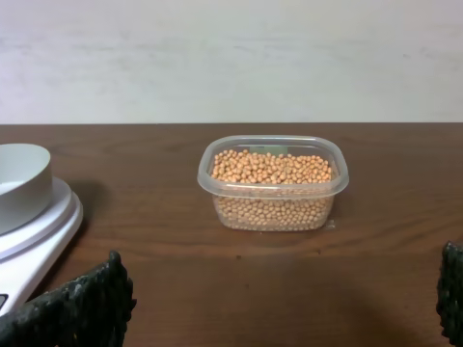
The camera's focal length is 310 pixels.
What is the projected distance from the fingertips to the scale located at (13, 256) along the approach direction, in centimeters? About 14.6 centimeters
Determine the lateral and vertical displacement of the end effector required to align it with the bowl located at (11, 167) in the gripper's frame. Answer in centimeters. Left 28.0 centimeters, then down 5.9 centimeters
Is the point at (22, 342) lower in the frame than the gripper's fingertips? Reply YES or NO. YES
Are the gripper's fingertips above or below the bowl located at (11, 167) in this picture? Below
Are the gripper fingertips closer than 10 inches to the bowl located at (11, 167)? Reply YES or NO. NO
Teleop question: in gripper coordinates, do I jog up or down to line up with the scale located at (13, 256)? Down
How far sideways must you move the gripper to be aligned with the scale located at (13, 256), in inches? Left 9.3 inches
